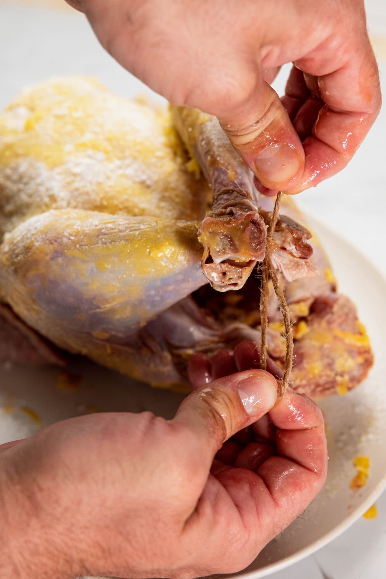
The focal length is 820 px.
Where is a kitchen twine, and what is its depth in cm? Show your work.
Location: (280, 300)
Opposite edges: (277, 194), (280, 396)
Size in pixels = sqrt((280 - 277)^2 + (396 - 194)^2) = 202 px
Physical size ≈ 9.5 cm
Depth = focal length * physical size / size in pixels = 820 * 9.5 / 202 = 38.6 cm
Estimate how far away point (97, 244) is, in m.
0.41
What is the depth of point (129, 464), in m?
0.33
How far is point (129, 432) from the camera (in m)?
0.34
